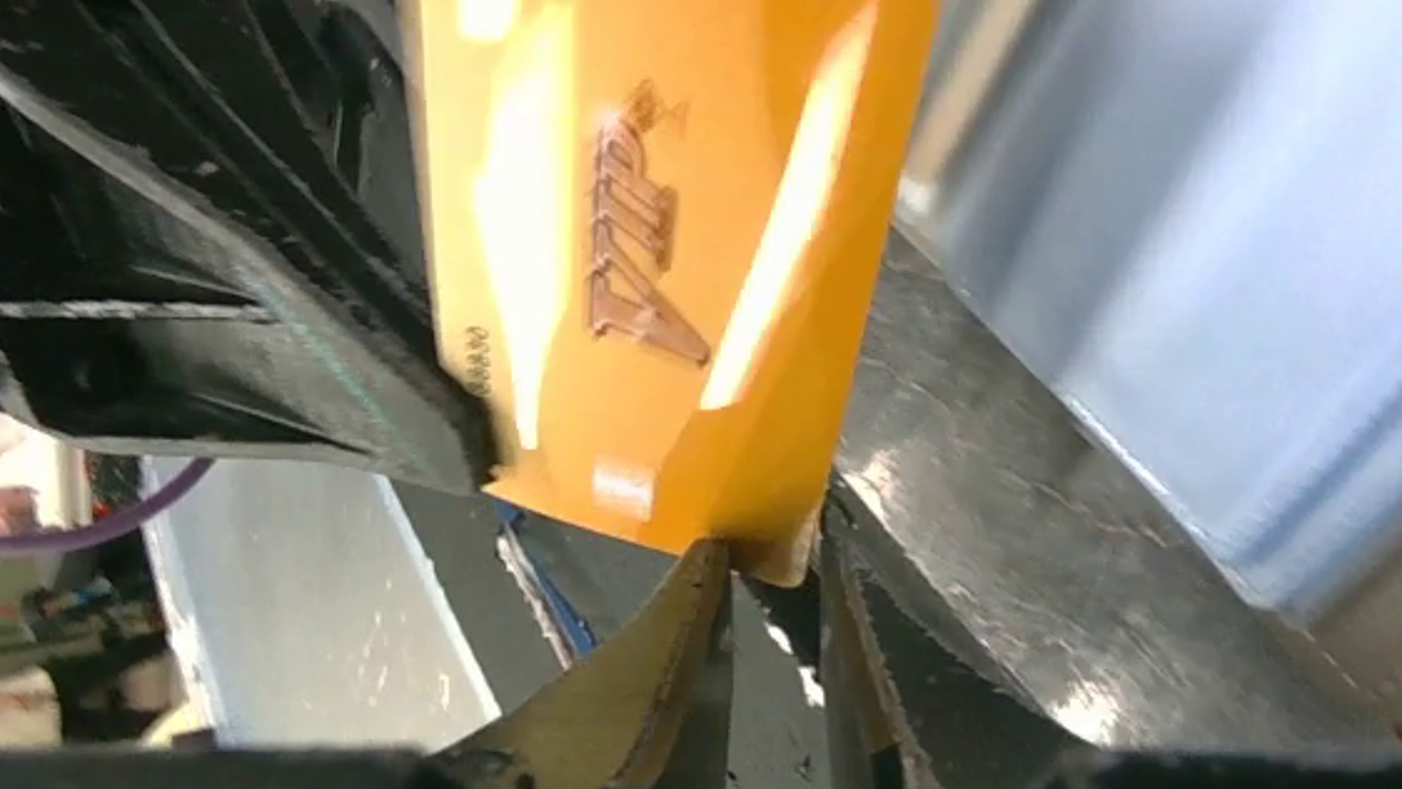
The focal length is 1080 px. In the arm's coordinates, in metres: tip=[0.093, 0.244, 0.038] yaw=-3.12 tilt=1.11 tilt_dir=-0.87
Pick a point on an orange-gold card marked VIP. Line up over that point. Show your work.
Orange-gold card marked VIP: pixel (654, 230)
Going straight down, the gripper lands at: (939, 528)
Error right in the image ~ 0.013 m (measured in the arm's xy plane; from this camera angle, the point appears left of the landing spot)
Error up in the image ~ 0.043 m
Image right, in the arm's axes = (cos(yaw), sin(yaw)) = (cos(-3.12), sin(-3.12)) = (-1.000, -0.022)
Image up, in the arm's axes = (-sin(yaw), cos(yaw)) = (0.022, -1.000)
Move = error right * image right + error up * image up = 0.013 * (-1.000, -0.022) + 0.043 * (0.022, -1.000) = (-0.012, -0.043) m
Target = tip + move = (0.093, 0.244) + (-0.012, -0.043) = (0.081, 0.201) m
Distance to move = sqrt((-0.012)**2 + (-0.043)**2) = 0.045 m
Lined up already (within 0.02 m)? 0.045 >= 0.02, so no
